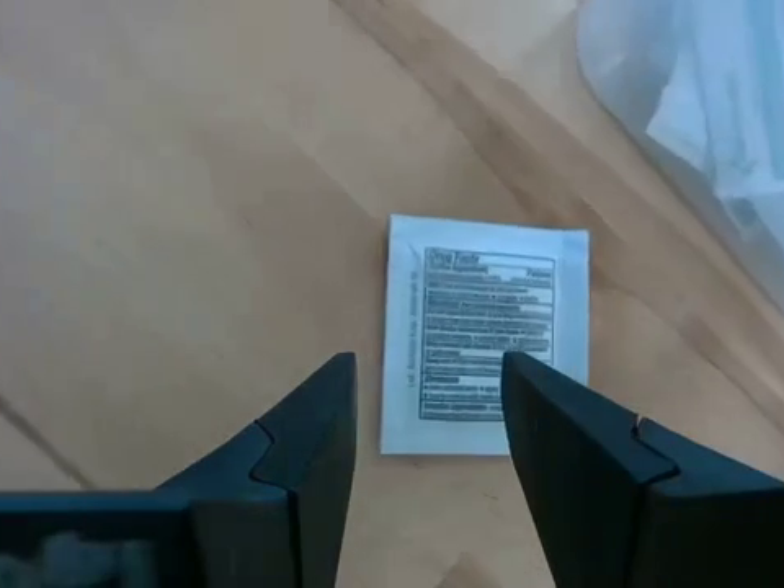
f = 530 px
**What horizontal-and-vertical displacement aligns the gripper with the white rectangular paper packet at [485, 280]?**
Right by 13mm, up by 12mm.

**if the hand moves 10mm straight ahead, does it still fall short of the white rectangular paper packet**
Yes.

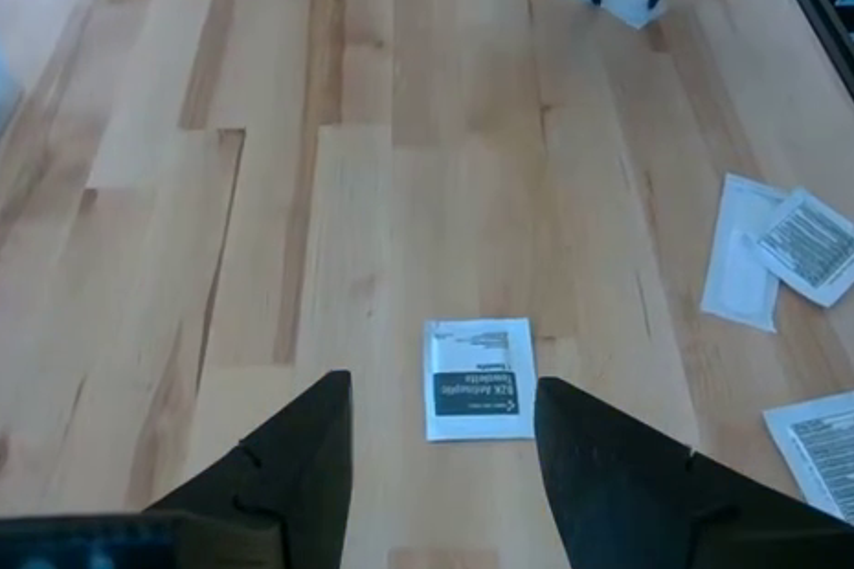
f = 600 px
**if the hand moves 290mm straight ahead, does it still fall short of the white printed packet at [818, 252]**
No.

